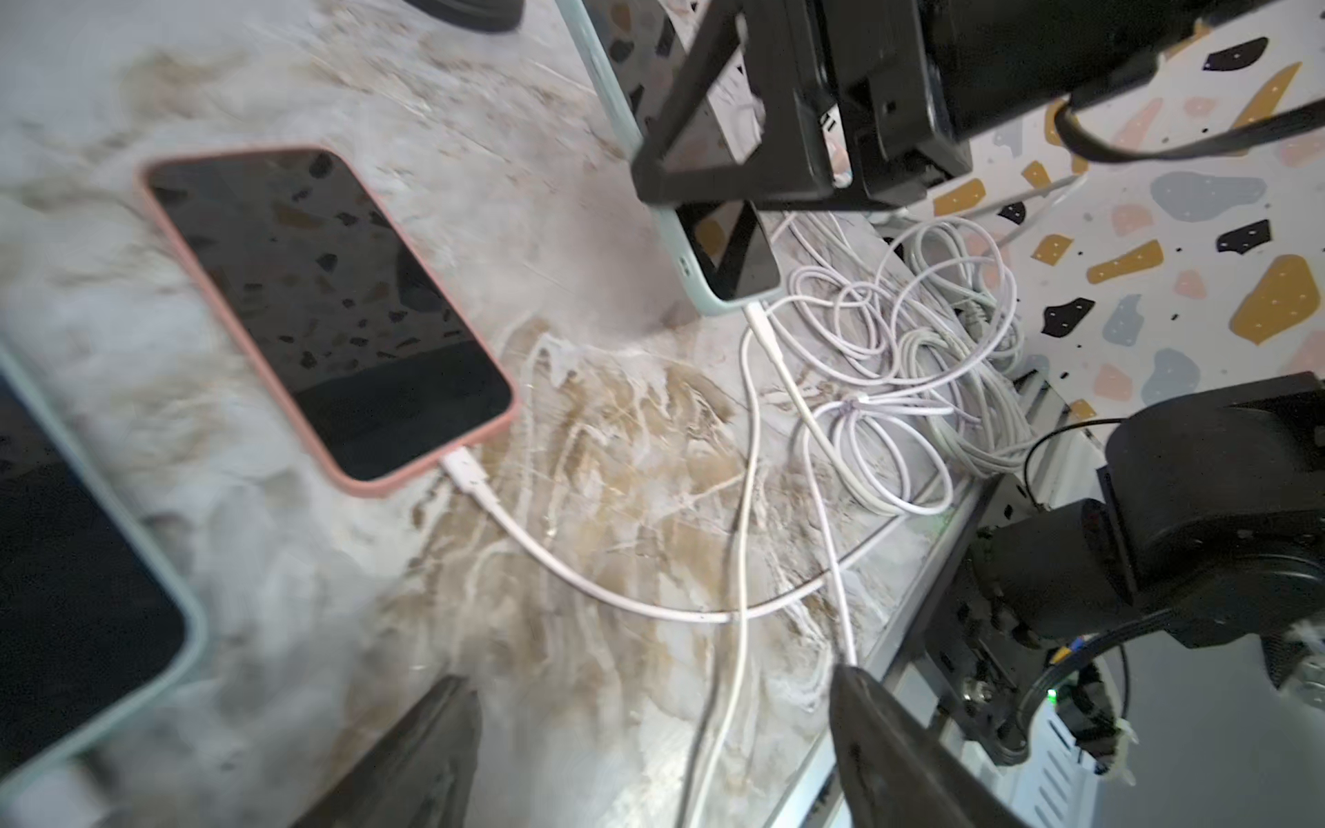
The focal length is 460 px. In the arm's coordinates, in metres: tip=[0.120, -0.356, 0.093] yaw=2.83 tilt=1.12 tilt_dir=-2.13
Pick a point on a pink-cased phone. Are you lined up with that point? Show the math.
Pink-cased phone: pixel (379, 487)
Where the gripper would land if it went straight down: (544, 721)
Error right in the picture ≈ -0.068 m
Error up in the picture ≈ 0.062 m
Picture right, in the arm's axes = (cos(yaw), sin(yaw)) = (cos(2.83), sin(2.83)) = (-0.952, 0.307)
Picture up, in the arm's axes = (-sin(yaw), cos(yaw)) = (-0.307, -0.952)
Move = error right × picture right + error up × picture up = -0.068 × (-0.952, 0.307) + 0.062 × (-0.307, -0.952) = (0.046, -0.080) m
Target = tip + move = (0.120, -0.356) + (0.046, -0.080) = (0.166, -0.436) m
Distance to move = √(0.046² + (-0.080)²) = 0.092 m
Lined up (within 0.02 m)? 0.092 ≥ 0.02, so no
